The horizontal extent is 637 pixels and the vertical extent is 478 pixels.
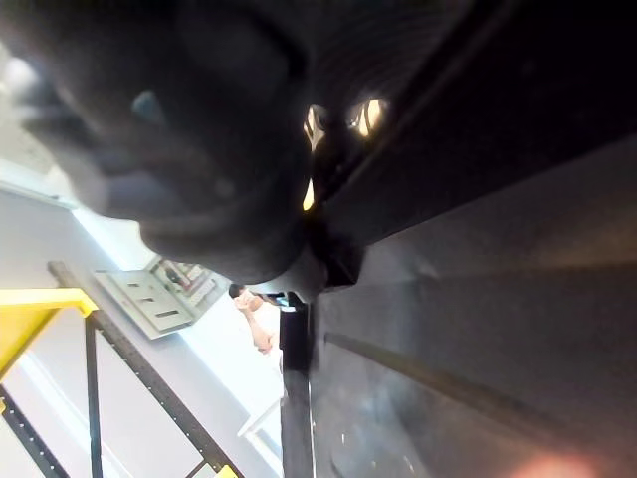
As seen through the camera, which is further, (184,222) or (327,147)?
(327,147)

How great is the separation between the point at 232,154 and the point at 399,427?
0.095m

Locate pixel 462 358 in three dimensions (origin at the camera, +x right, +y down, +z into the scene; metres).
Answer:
(0.036, 0.025, 0.071)

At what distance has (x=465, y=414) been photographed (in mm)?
70

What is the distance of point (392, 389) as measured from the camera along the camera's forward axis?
99 mm

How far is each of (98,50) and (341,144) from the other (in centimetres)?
5.8

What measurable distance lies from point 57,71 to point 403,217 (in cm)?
7.3

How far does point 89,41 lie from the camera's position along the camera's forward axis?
0.041 metres

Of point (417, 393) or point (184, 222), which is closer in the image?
point (184, 222)

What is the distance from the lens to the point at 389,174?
0.247 ft

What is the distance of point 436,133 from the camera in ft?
0.187

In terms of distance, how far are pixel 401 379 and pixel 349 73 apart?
8.6 centimetres

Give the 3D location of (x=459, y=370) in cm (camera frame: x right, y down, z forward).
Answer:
(3.6, 2.9, 7.3)

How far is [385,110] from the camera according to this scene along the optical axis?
0.070 metres

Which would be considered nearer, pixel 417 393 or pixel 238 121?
pixel 238 121

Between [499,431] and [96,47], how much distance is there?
9.6cm

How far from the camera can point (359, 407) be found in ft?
0.383

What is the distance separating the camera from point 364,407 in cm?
11.4

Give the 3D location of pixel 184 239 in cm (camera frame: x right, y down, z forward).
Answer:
(-2.8, -0.2, 6.6)

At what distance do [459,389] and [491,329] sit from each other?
20 millimetres

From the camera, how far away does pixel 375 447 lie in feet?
0.362
